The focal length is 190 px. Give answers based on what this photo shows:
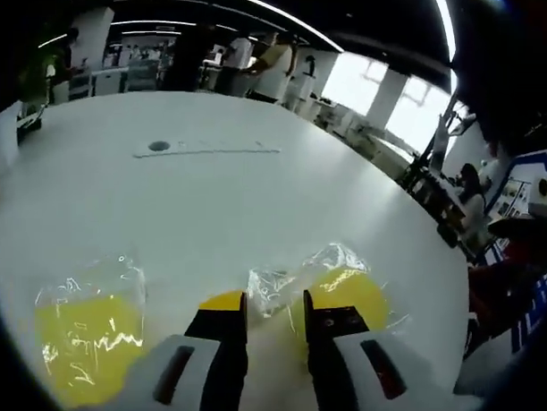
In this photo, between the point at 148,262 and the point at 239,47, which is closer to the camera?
the point at 148,262

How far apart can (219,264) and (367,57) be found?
5984 mm

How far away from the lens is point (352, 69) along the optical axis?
158.35 inches

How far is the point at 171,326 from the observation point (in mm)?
101

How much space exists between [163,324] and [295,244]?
0.513 feet

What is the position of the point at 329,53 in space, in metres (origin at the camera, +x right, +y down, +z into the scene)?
(1.747, -4.753, 4.327)

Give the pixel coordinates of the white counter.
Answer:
(208,194)

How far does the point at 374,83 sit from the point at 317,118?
1964mm

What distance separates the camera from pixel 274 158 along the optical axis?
36.9cm

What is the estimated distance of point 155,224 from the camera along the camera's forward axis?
0.164 m

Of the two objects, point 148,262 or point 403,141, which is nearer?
point 148,262

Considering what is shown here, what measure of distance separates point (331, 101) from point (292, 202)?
500.6 centimetres

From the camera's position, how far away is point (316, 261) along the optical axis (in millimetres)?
197

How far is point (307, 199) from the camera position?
0.289 m

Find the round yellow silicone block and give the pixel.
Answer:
(347,293)

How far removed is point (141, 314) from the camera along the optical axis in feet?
0.318

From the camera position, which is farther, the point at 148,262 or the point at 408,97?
the point at 408,97

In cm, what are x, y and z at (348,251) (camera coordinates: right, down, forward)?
(9.5, 5.8, 22.3)

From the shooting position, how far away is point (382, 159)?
2021mm
